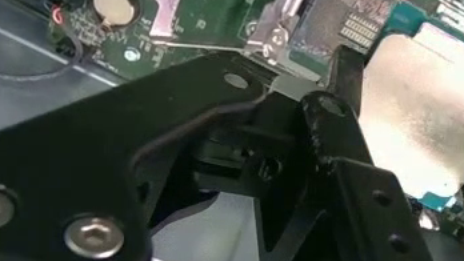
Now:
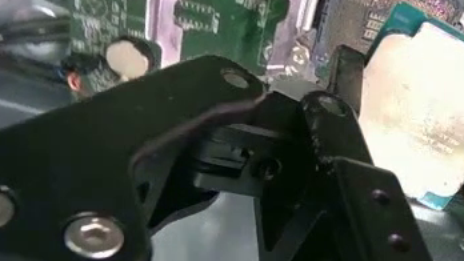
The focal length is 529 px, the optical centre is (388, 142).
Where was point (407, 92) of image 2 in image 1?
moved
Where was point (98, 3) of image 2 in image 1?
out of view
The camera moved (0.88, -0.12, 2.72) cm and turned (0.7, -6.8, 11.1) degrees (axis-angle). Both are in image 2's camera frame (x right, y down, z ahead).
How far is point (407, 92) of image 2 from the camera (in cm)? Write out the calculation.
Match in image 1: it moved, so can't triangulate
Depth by eye ≈ 14.2 cm
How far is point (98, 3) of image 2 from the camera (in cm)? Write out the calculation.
Match in image 1: out of view, so can't triangulate
Depth by eye ≈ 24.2 cm
